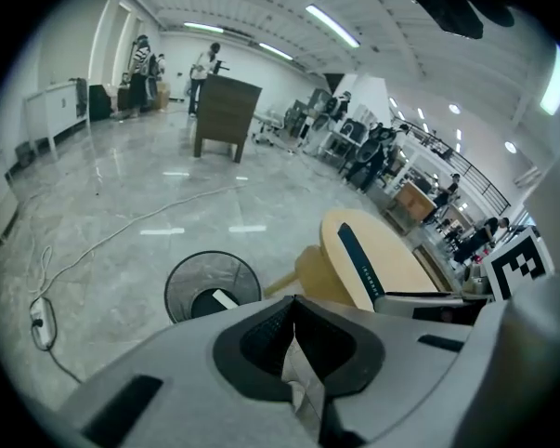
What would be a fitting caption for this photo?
A gripper's fisheye view of a mesh bin and a round wooden surface in a busy, bright workspace.
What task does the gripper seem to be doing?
Putting scraps into a bin
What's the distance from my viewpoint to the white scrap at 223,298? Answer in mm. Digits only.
488
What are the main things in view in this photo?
A gripper, a round wooden table or stool, a mesh bin, a power strip with a white cord, a brown wooden desk, a white cabinet and several people are in view.
